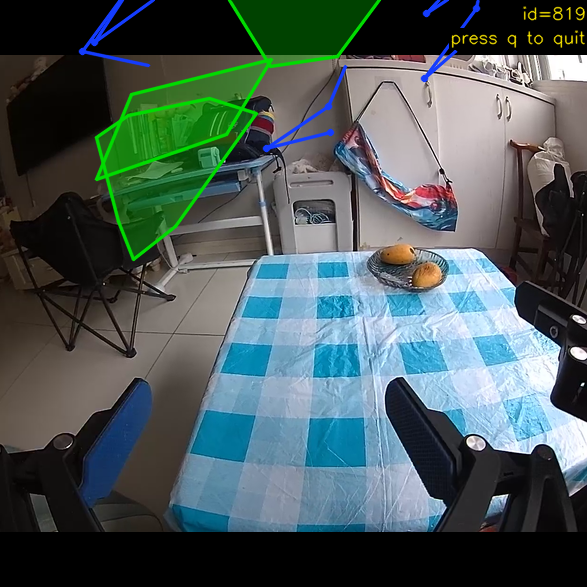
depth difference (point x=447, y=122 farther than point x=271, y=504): 81 centimetres
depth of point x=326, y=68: 112 centimetres
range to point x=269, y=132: 104 centimetres
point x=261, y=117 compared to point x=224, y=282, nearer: Point x=261, y=117
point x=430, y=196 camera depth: 116 centimetres
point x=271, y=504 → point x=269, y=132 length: 118 centimetres
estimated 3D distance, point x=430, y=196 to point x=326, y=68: 81 centimetres
